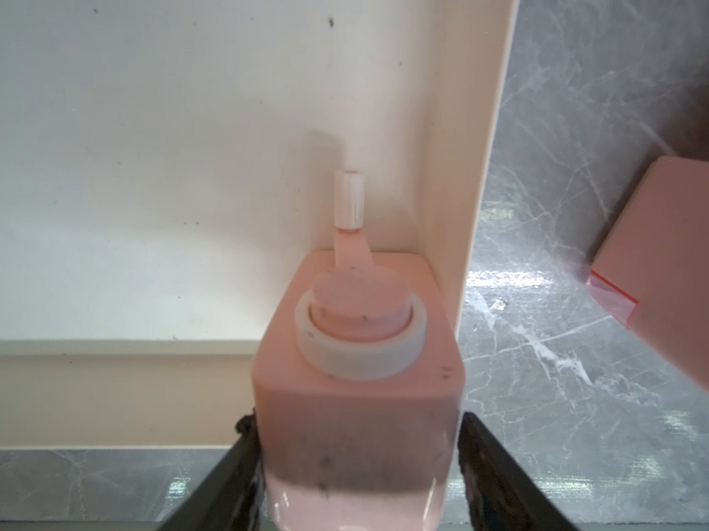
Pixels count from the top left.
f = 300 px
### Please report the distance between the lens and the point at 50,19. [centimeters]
10.5 cm or so.

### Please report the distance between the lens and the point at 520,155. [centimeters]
12.0 cm or so.

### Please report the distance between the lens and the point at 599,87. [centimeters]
10.8 cm or so.

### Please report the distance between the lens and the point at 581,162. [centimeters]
12.0 cm or so.

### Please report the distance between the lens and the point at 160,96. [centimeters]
11.3 cm or so.

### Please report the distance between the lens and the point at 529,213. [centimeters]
13.0 cm or so.

